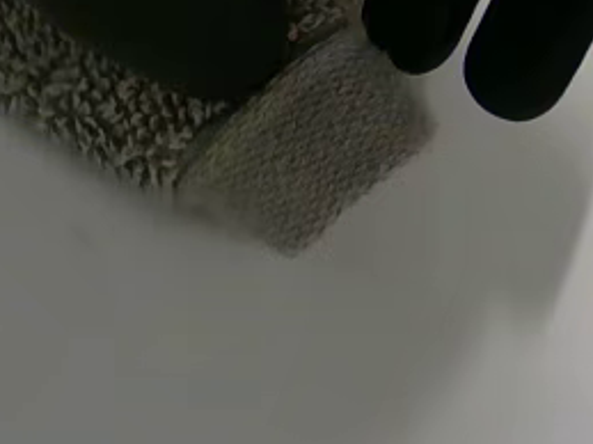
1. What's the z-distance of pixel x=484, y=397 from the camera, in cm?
Pixel x=484, y=397 sits about 14.3 centimeters away.
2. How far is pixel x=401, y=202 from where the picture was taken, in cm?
I'd estimate 15.6 centimeters.
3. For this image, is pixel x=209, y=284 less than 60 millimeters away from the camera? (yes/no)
No
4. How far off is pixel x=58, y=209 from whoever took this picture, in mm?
It's roughly 130 millimeters from the lens.
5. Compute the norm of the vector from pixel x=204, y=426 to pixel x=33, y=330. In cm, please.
Roughly 2.5 centimeters.
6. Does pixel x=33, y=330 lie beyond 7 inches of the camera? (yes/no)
No
